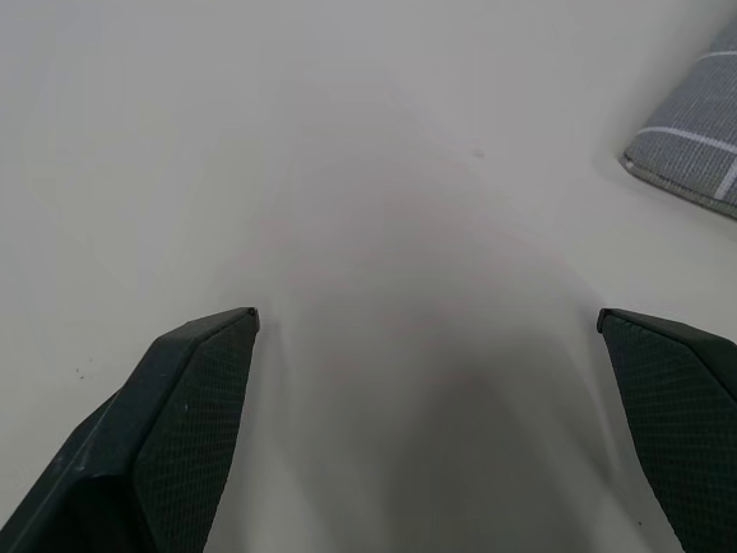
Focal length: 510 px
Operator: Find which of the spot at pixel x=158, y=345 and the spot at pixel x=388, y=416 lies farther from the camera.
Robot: the spot at pixel x=388, y=416
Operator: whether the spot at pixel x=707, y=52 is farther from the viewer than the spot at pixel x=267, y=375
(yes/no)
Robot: yes
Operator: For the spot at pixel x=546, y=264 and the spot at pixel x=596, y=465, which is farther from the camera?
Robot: the spot at pixel x=546, y=264
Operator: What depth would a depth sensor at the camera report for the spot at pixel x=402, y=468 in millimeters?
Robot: roughly 94 mm
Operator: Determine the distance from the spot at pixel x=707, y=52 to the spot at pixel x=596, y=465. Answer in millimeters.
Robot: roughly 126 mm
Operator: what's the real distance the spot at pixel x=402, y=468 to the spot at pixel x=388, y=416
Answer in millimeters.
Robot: roughly 10 mm
